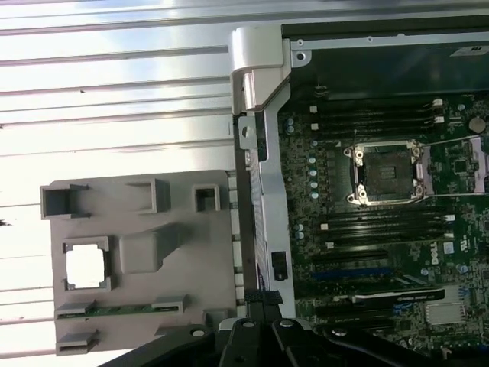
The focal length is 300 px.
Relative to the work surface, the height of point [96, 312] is 0.6 inches.
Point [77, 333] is 0.0 inches above the work surface.
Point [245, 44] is 6.5 inches above the work surface.
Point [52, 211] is 1.3 inches above the work surface.
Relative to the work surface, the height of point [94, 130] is 0.0 inches.
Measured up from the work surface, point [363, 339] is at 10.4 inches.
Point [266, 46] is 6.6 inches above the work surface.
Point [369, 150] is 0.6 inches above the work surface.
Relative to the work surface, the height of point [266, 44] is 6.6 inches.
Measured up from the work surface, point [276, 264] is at 6.4 inches.
